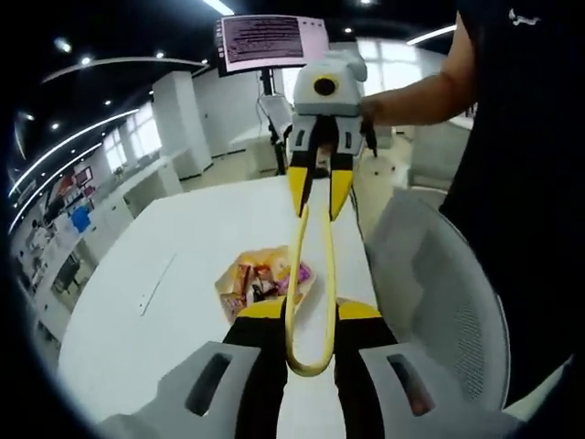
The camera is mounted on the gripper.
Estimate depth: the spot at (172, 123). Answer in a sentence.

Judging by eye, the spot at (172, 123) is 309.0 centimeters from the camera.

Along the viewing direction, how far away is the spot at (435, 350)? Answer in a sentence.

The range from the camera to the spot at (435, 350) is 17.8 centimeters.

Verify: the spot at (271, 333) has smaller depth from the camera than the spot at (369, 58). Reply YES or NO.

YES

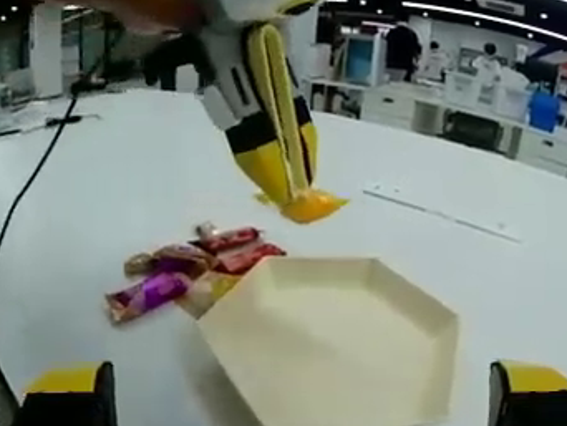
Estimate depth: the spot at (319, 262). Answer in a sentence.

Judging by eye, the spot at (319, 262) is 35.2 centimeters from the camera.

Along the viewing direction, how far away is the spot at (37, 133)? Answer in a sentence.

The range from the camera to the spot at (37, 133) is 94.3 centimeters.

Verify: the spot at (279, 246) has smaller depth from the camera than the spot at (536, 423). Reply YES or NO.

NO

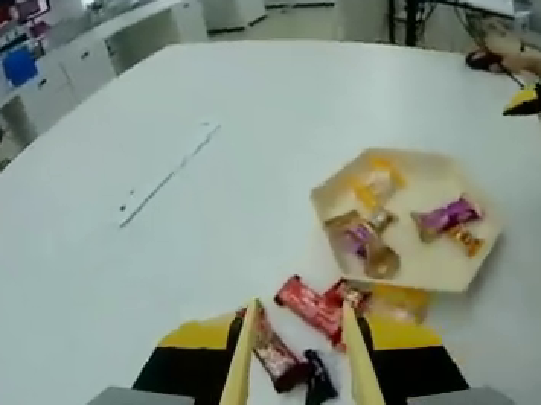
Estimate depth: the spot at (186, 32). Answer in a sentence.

Judging by eye, the spot at (186, 32) is 269.3 centimeters from the camera.

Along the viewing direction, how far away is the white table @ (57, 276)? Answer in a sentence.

The range from the camera to the white table @ (57, 276) is 38.1 centimeters.

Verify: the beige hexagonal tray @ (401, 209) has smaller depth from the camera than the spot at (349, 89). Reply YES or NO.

YES

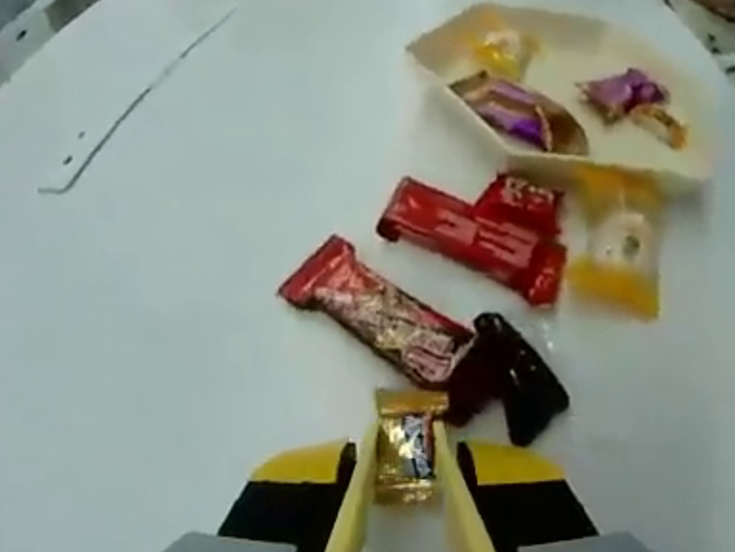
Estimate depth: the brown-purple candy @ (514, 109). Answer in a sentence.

Judging by eye, the brown-purple candy @ (514, 109) is 19.8 centimeters from the camera.

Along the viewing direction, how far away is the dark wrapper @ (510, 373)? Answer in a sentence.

The range from the camera to the dark wrapper @ (510, 373) is 13.9 centimeters.

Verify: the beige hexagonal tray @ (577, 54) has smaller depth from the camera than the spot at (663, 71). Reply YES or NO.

NO

